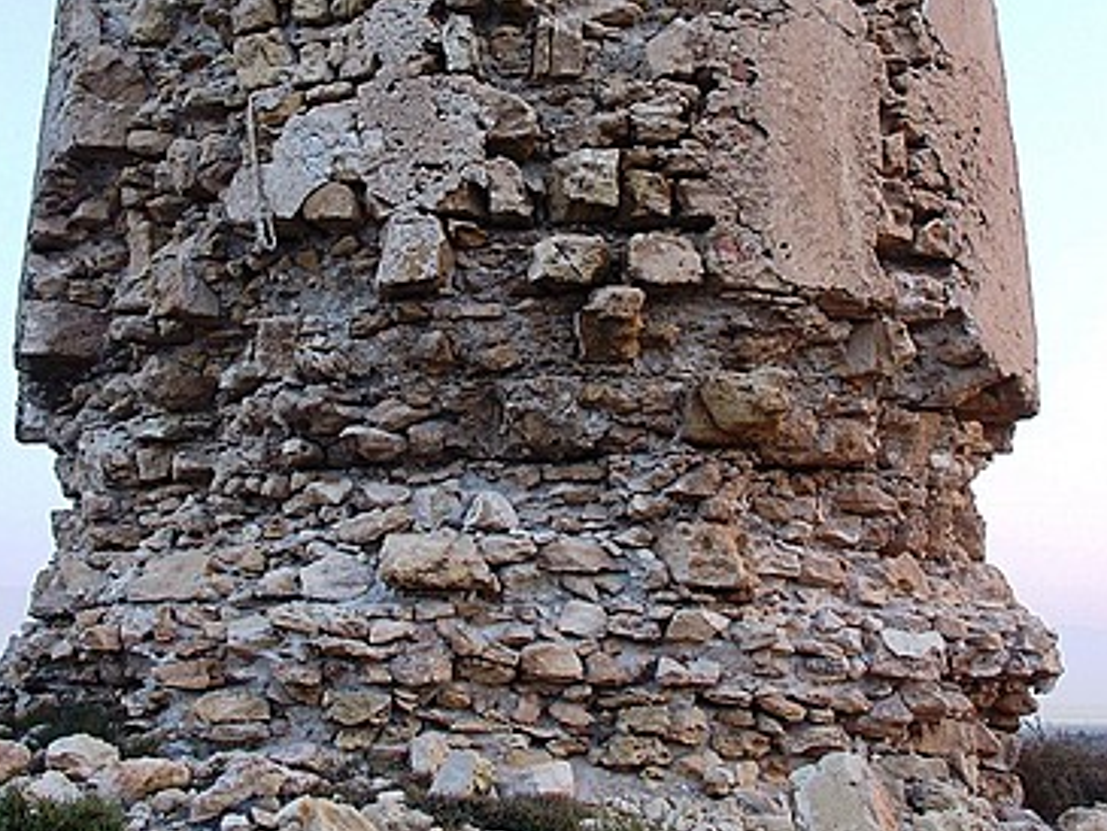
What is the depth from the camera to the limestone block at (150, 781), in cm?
691.0
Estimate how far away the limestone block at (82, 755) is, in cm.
718.8
